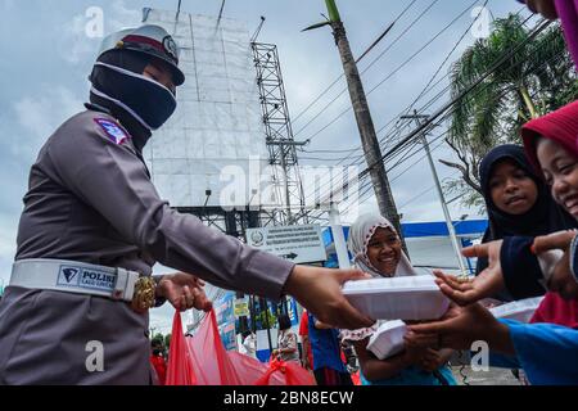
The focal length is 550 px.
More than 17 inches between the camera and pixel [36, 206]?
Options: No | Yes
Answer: Yes
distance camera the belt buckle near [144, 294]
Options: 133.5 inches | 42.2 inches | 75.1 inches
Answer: 42.2 inches
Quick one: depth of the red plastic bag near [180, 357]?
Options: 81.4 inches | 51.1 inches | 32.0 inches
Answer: 51.1 inches
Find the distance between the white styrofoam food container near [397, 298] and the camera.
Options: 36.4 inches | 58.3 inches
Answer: 36.4 inches
